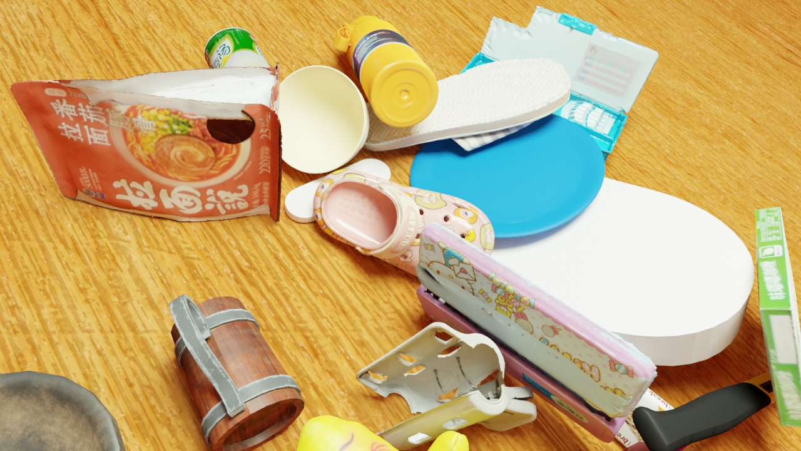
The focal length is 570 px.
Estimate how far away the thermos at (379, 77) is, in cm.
70.1
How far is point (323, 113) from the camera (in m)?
0.63
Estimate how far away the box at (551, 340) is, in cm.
49.4
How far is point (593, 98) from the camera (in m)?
0.74
